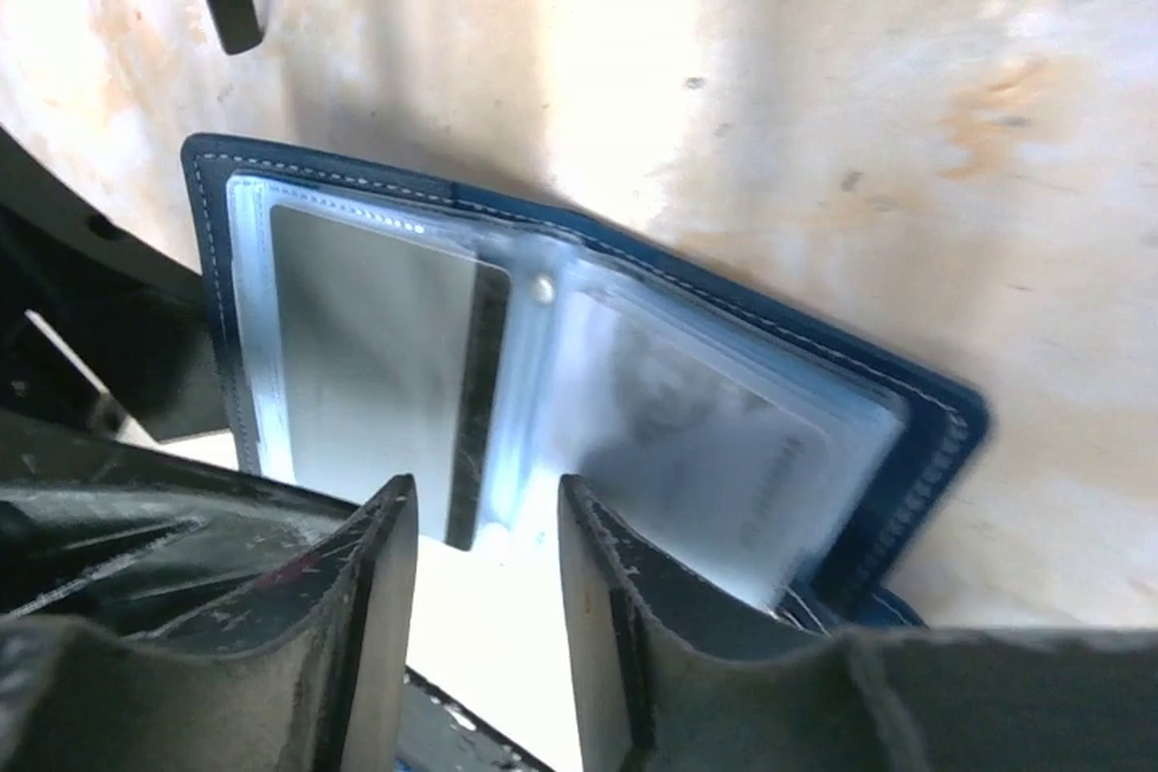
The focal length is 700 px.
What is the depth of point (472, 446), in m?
0.161
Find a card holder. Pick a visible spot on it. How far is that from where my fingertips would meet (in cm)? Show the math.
Where the fingertips would meet: pixel (488, 486), depth ≈ 14.9 cm
Card holder: pixel (465, 341), depth ≈ 14.6 cm
Ahead = object depth - fingertip depth = 14.6 - 14.9 = -0.3 cm
Right of the fingertips ≈ -0.5 cm
Down from the fingertips ≈ -3.1 cm
Total distance = √(ahead² + right² + down²) = √((-0.3)² + (-0.5)² + (-3.1)²) = 3.2 cm
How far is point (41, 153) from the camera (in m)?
0.283
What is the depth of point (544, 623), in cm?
19.6
